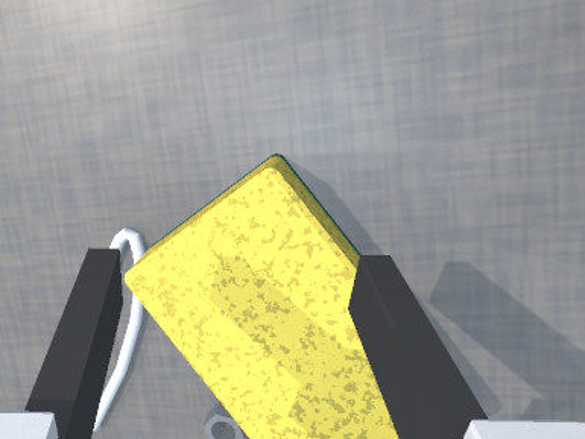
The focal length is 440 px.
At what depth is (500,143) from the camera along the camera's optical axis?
0.17 metres

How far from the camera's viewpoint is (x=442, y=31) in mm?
156

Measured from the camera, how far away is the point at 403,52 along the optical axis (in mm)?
159

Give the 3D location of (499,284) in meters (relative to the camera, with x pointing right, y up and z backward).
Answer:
(0.073, -0.022, -0.185)

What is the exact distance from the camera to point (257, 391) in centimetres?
16.8

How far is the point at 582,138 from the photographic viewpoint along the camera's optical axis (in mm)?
167

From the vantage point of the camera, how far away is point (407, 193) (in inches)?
6.88

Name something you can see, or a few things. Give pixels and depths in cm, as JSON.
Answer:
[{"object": "sponge", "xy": [274, 327], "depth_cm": 15.9}, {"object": "nut", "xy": [221, 432], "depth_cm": 20.9}]

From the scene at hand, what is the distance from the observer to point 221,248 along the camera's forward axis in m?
0.15

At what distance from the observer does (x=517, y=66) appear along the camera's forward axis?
0.16 metres
